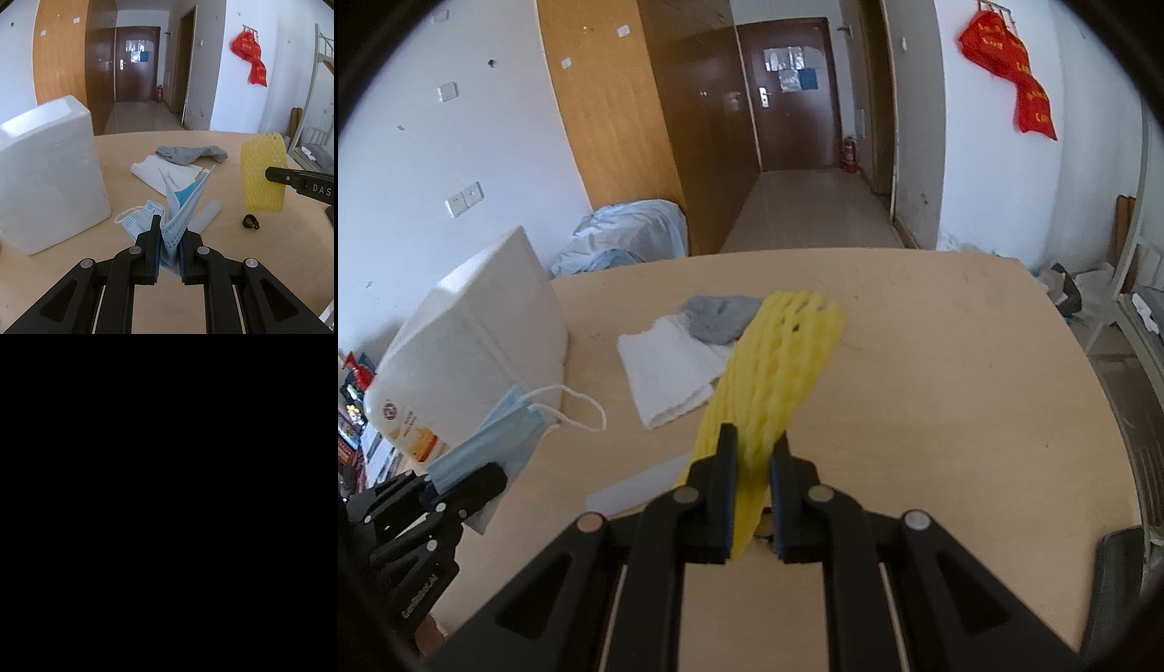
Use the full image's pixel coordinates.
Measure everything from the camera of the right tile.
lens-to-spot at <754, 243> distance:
206 cm
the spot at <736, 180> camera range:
239 cm
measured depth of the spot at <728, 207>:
216 cm
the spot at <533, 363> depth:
25 cm
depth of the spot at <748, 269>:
40 cm
